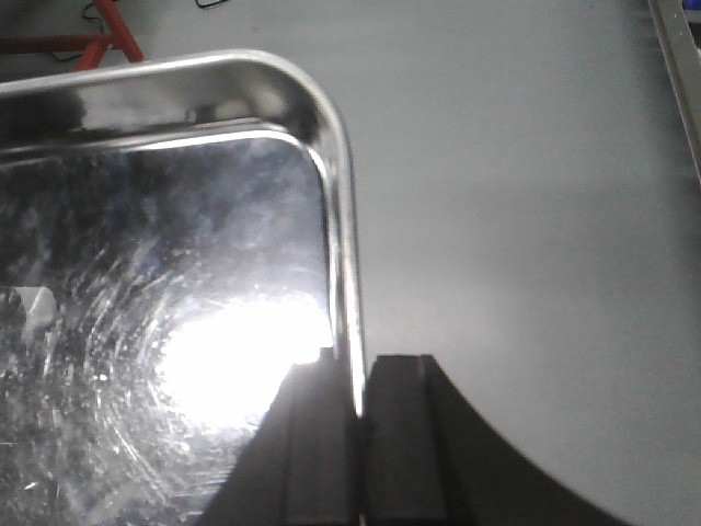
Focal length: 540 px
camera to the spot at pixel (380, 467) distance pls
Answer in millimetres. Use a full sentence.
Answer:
The spot at pixel (380, 467) has a depth from the camera of 86 mm.
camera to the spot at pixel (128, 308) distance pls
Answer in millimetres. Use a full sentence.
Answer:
The spot at pixel (128, 308) has a depth from the camera of 155 mm.
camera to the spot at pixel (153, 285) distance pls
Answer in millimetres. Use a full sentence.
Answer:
The spot at pixel (153, 285) has a depth from the camera of 154 mm.
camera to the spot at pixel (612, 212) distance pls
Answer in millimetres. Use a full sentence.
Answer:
The spot at pixel (612, 212) has a depth from the camera of 1364 mm.
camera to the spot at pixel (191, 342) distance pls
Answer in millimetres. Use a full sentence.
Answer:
The spot at pixel (191, 342) has a depth from the camera of 158 mm.
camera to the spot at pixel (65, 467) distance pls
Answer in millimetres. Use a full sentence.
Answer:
The spot at pixel (65, 467) has a depth from the camera of 163 mm.
